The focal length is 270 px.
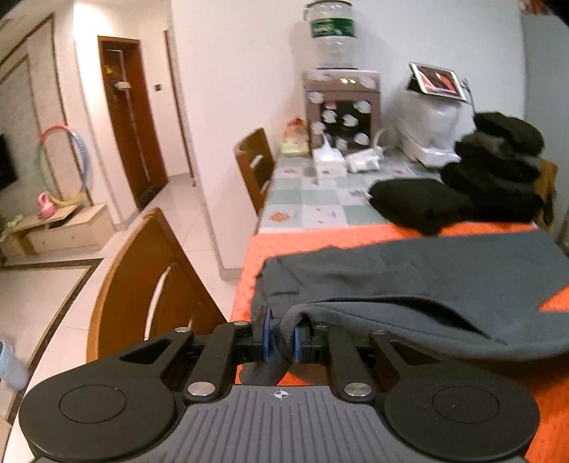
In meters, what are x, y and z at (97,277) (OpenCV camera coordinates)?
(-1.563, 0.247, 1.880)

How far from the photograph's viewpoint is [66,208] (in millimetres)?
2132

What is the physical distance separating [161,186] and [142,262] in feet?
11.62

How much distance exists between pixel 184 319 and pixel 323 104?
0.83 m

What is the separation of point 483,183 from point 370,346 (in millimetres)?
661

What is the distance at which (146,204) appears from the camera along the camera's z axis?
3.04 m

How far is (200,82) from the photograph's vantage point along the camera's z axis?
103.6 cm

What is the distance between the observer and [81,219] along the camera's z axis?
2126 millimetres

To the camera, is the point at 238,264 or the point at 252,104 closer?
the point at 252,104

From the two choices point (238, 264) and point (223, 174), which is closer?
point (223, 174)

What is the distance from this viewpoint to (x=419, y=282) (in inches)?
14.98

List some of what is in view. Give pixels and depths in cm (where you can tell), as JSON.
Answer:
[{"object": "water dispenser", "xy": [338, 102]}, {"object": "tablet", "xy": [439, 79], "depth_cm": 66.2}, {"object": "orange cloth", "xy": [284, 245], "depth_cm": 54.8}]

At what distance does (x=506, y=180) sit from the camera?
46.6cm

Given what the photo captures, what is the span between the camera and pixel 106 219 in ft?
7.65

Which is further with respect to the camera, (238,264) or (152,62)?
(152,62)

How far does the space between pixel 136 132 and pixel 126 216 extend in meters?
1.36

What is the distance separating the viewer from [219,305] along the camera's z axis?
1.51 m

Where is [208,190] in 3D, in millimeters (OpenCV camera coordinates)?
(-383, -306, 1353)
